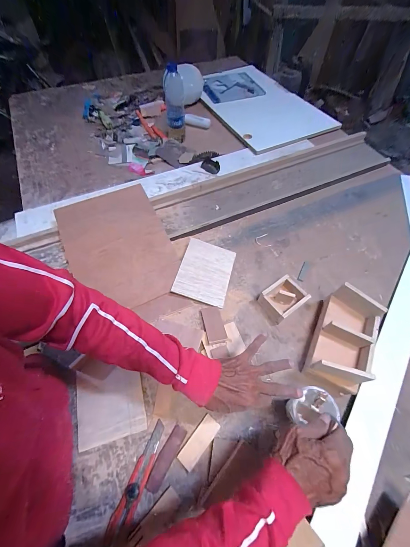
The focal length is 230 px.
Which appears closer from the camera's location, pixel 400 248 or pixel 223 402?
pixel 223 402

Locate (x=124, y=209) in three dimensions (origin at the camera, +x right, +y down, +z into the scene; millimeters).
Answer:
(-224, -181, 656)

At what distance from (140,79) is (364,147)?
1.001 m

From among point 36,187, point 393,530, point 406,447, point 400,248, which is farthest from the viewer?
point 36,187

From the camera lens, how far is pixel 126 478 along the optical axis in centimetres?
40.4

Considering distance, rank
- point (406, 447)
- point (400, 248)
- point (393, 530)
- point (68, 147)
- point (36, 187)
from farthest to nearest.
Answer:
point (68, 147) → point (36, 187) → point (400, 248) → point (406, 447) → point (393, 530)

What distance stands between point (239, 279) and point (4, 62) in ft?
6.894

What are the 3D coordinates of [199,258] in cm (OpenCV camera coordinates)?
(-1.3, -3.9, 61.1)

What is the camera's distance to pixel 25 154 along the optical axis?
0.838 meters

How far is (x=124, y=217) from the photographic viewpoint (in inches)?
25.31

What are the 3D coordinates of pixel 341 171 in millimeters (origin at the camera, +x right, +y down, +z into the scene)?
(453, -339, 776)

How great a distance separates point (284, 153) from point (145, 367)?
0.839m

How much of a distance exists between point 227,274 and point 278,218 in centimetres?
25.3

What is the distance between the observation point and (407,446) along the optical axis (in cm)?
42.4

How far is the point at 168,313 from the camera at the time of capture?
55.4 cm

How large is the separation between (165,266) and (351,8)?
2.169 meters

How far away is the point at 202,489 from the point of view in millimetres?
391

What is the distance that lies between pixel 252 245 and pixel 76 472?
2.009 feet

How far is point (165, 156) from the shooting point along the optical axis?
845 mm

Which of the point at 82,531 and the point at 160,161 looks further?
the point at 160,161

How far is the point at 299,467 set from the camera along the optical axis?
273mm

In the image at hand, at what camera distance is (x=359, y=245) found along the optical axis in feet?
2.131

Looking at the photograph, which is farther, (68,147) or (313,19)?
(313,19)
